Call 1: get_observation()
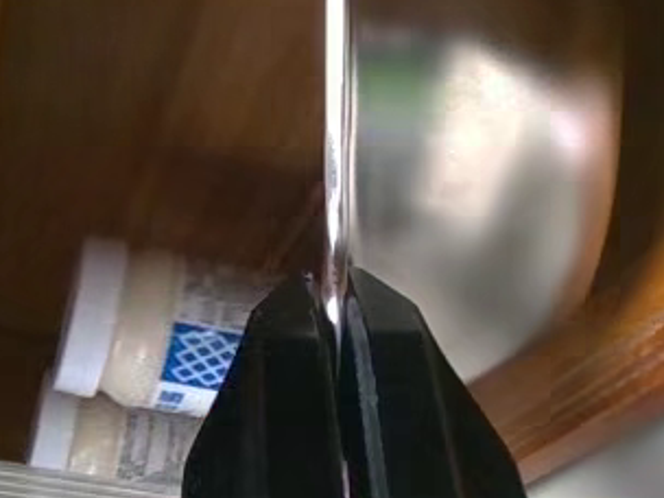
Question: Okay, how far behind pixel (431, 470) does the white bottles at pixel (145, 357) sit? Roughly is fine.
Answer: 20cm

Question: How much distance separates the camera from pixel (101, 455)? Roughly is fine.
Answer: 27cm

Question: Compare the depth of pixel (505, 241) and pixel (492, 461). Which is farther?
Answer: Pixel (505, 241)

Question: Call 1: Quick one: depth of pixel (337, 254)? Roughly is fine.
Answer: 10cm

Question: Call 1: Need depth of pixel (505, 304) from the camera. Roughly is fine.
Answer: 13cm

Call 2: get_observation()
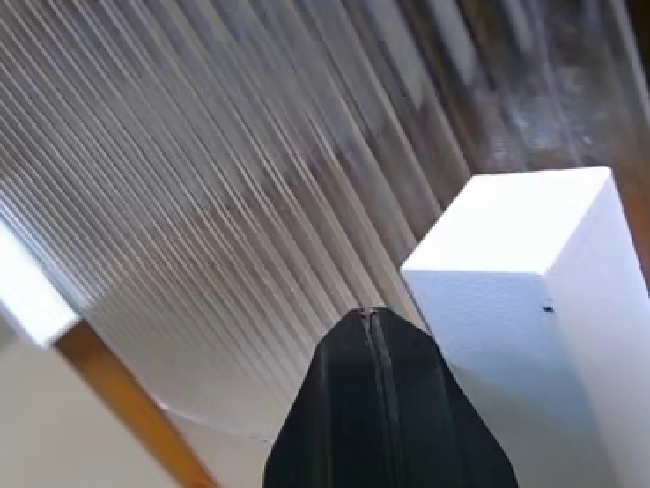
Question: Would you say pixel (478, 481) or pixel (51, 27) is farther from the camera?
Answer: Pixel (51, 27)

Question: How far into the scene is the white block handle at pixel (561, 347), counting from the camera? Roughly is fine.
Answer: 8cm

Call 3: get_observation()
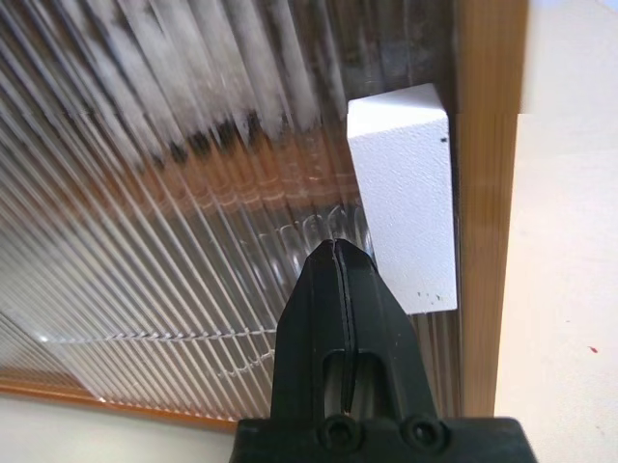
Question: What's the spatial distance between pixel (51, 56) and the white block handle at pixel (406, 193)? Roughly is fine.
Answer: 9cm

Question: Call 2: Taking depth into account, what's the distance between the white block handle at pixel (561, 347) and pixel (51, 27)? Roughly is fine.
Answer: 15cm

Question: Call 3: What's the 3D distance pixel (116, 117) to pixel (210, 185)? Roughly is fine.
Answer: 3cm

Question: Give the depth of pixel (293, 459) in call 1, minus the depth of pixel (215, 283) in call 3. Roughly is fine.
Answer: -6cm

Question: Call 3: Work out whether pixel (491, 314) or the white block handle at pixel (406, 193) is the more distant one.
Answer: Pixel (491, 314)

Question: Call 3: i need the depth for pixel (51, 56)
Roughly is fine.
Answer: 9cm

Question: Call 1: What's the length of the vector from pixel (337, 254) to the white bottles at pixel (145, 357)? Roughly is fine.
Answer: 18cm

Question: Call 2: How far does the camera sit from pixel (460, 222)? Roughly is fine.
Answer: 9cm

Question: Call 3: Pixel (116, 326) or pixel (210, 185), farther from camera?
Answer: Pixel (116, 326)

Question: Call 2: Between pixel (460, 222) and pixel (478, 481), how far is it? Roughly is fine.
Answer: 3cm

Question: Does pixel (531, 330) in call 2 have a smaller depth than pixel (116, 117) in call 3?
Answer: Yep

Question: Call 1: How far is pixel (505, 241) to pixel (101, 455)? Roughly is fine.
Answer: 19cm

